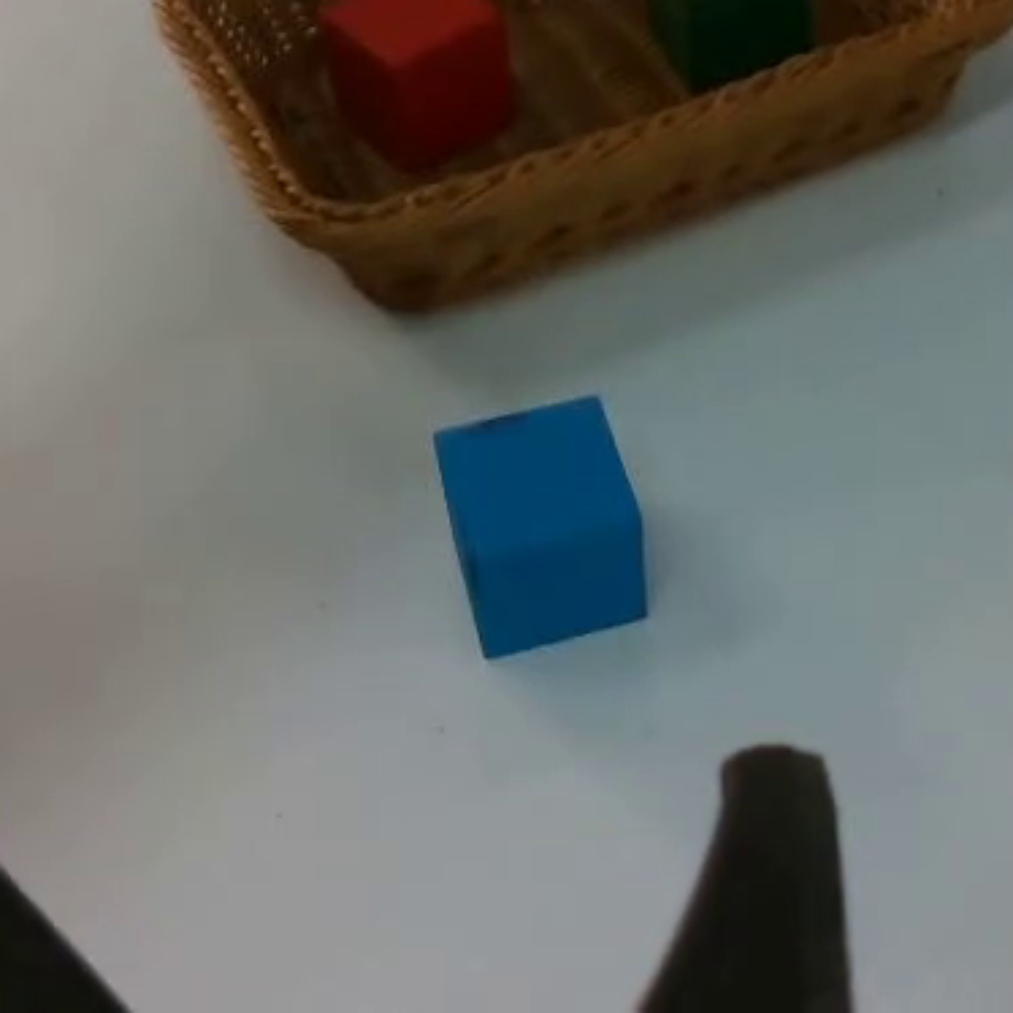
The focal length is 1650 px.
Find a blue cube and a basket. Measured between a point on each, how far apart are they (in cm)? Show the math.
Blue cube: at (537, 486), depth: about 45.9 cm
Basket: at (610, 158), depth: about 53.7 cm
Offset in the image plane: about 10.5 cm
Depth offset = 53.7 - 45.9 = 7.8 cm
Total distance = sqrt(offset in the image plane^2 + depth offset^2) = sqrt(10.5^2 + 7.8^2) = 13.1 cm
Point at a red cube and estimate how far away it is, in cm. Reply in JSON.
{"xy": [418, 50], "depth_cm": 58.3}
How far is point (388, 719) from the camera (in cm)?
46.8
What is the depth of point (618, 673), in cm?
47.5
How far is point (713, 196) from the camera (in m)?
0.601
